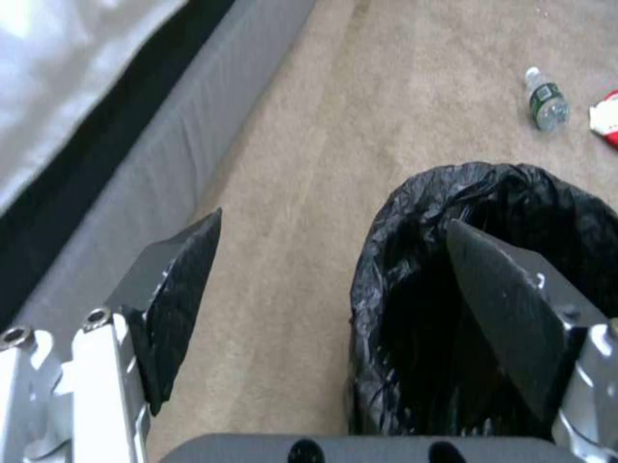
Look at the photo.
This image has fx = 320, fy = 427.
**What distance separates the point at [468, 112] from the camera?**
The depth is 765 millimeters.

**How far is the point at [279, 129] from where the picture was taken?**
I'd estimate 702 millimeters.

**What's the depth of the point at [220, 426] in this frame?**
Estimated at 433 millimeters.

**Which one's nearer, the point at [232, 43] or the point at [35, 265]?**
The nearer one is the point at [35, 265].

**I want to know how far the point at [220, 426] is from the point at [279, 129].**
~463 millimeters

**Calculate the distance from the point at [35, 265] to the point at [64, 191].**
Estimated: 59 millimeters.

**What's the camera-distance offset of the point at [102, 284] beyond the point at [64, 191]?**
Just about 73 millimeters.

